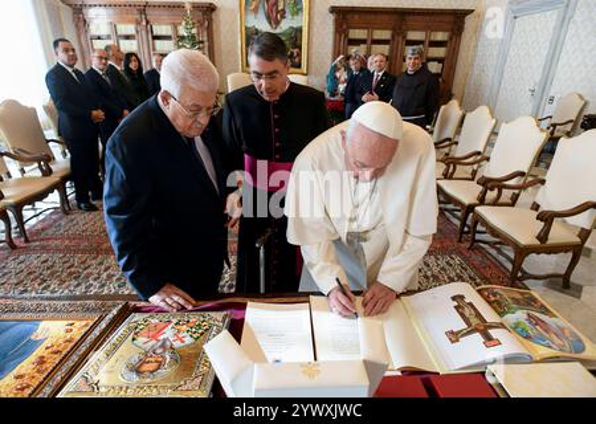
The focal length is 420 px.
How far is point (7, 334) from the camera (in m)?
1.023
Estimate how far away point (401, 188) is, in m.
1.346
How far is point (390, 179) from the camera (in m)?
1.357
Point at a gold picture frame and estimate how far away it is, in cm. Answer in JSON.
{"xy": [152, 358], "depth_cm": 90.9}
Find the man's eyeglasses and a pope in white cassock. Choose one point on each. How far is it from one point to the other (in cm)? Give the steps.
Man's eyeglasses: at (200, 111), depth ≈ 113.7 cm
Pope in white cassock: at (364, 208), depth ≈ 141.9 cm
Difference in the image plane ≈ 55.9 cm
Depth difference = 141.9 - 113.7 = 28.2 cm
Distance = sqrt(difference in the image plane^2 + depth difference^2) = sqrt(55.9^2 + 28.2^2) = 62.6 cm
